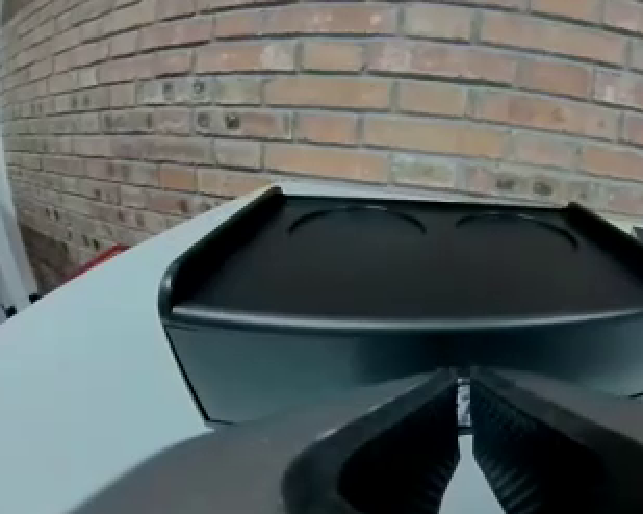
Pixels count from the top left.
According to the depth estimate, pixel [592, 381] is 11 cm from the camera.
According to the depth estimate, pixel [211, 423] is 18 cm from the camera.
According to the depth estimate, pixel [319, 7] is 43 cm from the camera.
